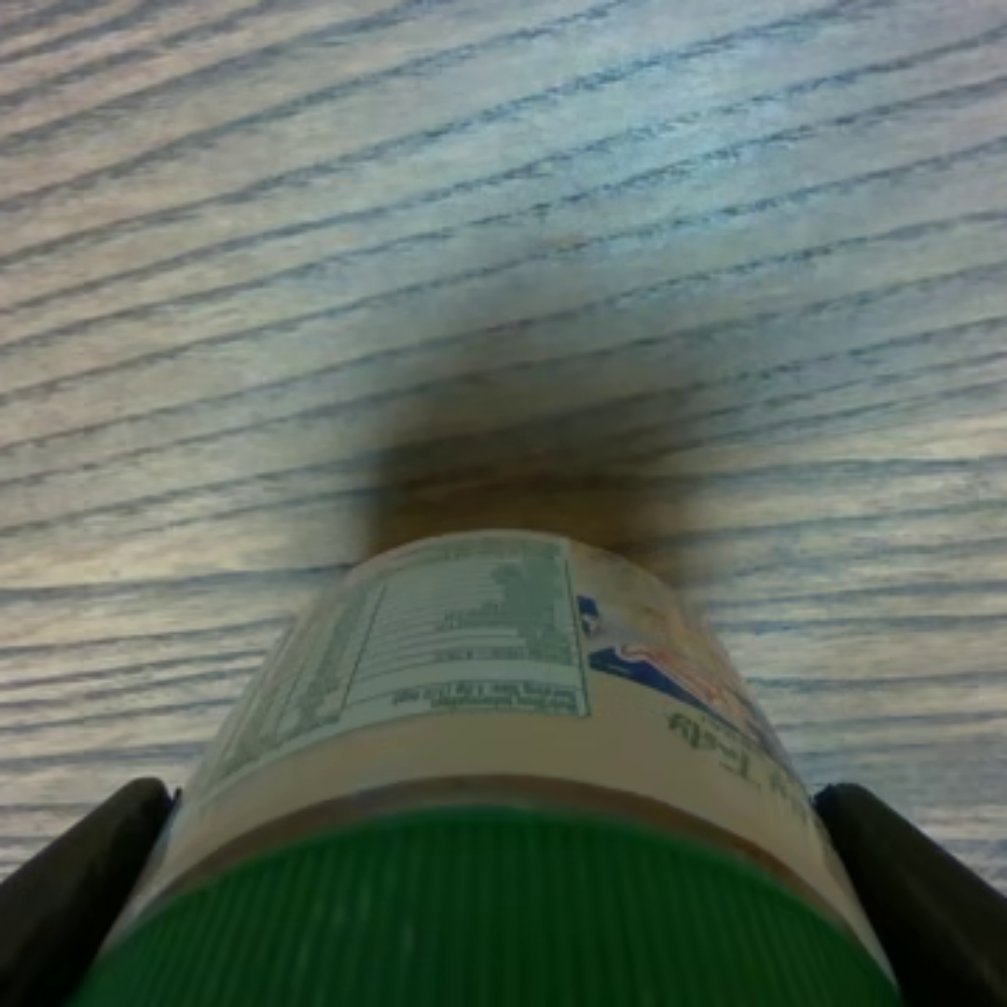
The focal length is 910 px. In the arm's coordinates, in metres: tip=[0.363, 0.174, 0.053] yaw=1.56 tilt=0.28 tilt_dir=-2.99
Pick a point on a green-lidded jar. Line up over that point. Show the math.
Green-lidded jar: at (496, 823)
Where the gripper would land: (540, 652)
Error right in the image ≈ 0.001 m
Error up in the image ≈ 0.017 m, after correcting for the viewing angle (in raw pixels, the point is below the landing spot)
Image right, in the arm's axes = (cos(yaw), sin(yaw)) = (cos(1.56), sin(1.56)) = (0.011, 1.000)
Image up, in the arm's axes = (-sin(yaw), cos(yaw)) = (-1.000, 0.011)
Move = error right × image right + error up × image up = 0.001 × (0.011, 1.000) + 0.017 × (-1.000, 0.011) = (-0.017, 0.001) m
Goal = tip + move = (0.363, 0.174) + (-0.017, 0.001) = (0.346, 0.175) m
Length of the move = √((-0.017)² + 0.001²) = 0.017 m
Lined up to begin with (within 0.02 m)? 0.017 < 0.02, so yes
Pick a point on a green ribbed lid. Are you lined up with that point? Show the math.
Green ribbed lid: at (465, 907)
Where the gripper would land: (540, 652)
Error right in the image ≈ -0.001 m
Error up in the image ≈ 0.015 m, after correcting for the viewing angle (in raw pixels, the point is below the landing spot)
Image right, in the arm's axes = (cos(yaw), sin(yaw)) = (cos(1.56), sin(1.56)) = (0.011, 1.000)
Image up, in the arm's axes = (-sin(yaw), cos(yaw)) = (-1.000, 0.011)
Move = error right × image right + error up × image up = -0.001 × (0.011, 1.000) + 0.015 × (-1.000, 0.011) = (-0.015, -0.001) m
Goal = tip + move = (0.363, 0.174) + (-0.015, -0.001) = (0.348, 0.173) m
Length of the move = √((-0.015)² + (-0.001)²) = 0.015 m
Lined up (within 0.02 m)? 0.015 < 0.02, so yes
